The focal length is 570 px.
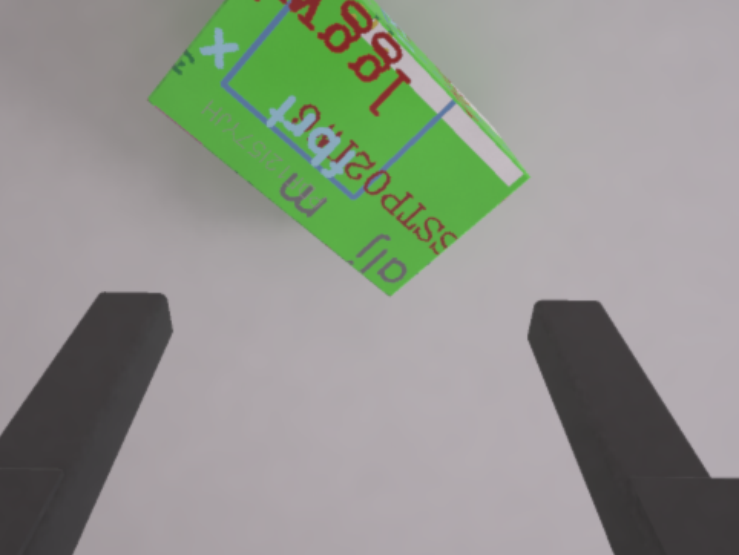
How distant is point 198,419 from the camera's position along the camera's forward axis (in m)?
0.309

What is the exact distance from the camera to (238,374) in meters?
0.293

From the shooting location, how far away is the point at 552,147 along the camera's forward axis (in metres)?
0.235

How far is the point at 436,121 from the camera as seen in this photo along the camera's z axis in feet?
0.559

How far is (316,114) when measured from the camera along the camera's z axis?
16.8 centimetres

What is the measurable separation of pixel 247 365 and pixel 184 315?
4.2 centimetres

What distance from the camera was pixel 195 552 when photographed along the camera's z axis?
0.370m

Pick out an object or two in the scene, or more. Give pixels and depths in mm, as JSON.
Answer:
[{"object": "box", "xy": [338, 115], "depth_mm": 168}]

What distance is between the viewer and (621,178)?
0.799 ft

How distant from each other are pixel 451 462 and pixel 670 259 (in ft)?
0.531

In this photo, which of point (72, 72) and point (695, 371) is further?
point (695, 371)

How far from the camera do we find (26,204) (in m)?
0.239

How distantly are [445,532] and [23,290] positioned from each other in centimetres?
28.0

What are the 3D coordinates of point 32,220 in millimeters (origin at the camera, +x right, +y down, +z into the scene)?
(-145, -25, 243)

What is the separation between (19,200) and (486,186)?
7.63 inches

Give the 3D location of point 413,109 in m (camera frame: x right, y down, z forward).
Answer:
(0.013, -0.050, 0.168)
